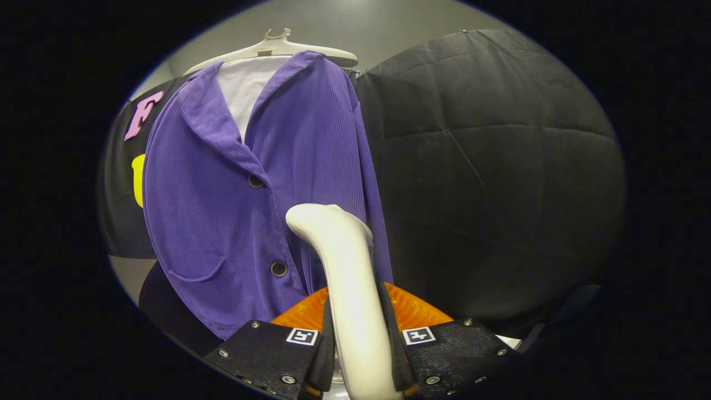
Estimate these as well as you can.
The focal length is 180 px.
The photo places the white garment steamer located at (348, 278) at a depth of 11.2cm.
Along the camera's viewing axis, the purple cardigan located at (250, 211) is 17.8cm out.
Measured from the camera, the point at (470, 251) is 50.5cm away.
